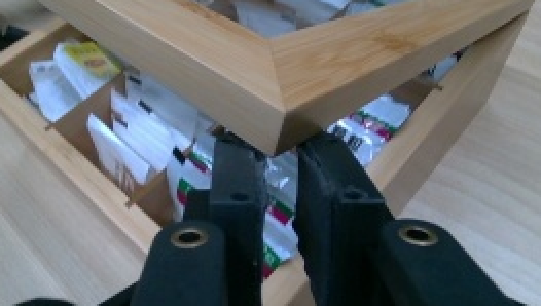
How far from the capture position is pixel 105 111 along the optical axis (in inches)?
9.49

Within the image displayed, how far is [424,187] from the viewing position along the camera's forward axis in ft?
0.901

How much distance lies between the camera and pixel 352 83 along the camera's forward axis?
9.8 cm

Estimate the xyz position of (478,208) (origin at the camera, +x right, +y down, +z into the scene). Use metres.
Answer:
(0.118, 0.031, 0.266)

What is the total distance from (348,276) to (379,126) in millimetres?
136

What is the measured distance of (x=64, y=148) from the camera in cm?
21.4

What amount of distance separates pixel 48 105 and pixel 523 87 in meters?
0.308

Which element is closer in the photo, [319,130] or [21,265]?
[319,130]

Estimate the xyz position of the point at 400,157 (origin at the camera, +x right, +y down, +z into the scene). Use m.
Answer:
(0.055, 0.001, 0.197)

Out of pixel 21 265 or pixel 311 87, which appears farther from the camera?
pixel 21 265

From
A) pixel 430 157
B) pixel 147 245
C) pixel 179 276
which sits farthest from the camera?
pixel 430 157

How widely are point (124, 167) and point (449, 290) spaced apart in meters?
0.189

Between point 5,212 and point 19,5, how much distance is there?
23.8cm

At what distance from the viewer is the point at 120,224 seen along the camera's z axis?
189 millimetres

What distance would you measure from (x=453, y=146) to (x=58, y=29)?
25.9 centimetres

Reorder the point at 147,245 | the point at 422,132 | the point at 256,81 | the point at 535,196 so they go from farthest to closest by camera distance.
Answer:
the point at 535,196 > the point at 422,132 > the point at 147,245 > the point at 256,81

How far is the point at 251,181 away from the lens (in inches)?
3.16

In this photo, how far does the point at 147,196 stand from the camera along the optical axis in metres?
0.199

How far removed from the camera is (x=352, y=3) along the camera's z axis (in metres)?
0.263

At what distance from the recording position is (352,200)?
7.4 centimetres

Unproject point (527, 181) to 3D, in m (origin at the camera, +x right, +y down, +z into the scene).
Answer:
(0.150, 0.016, 0.273)

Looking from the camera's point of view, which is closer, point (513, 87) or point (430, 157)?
point (430, 157)

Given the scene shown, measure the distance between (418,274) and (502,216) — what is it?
0.228m
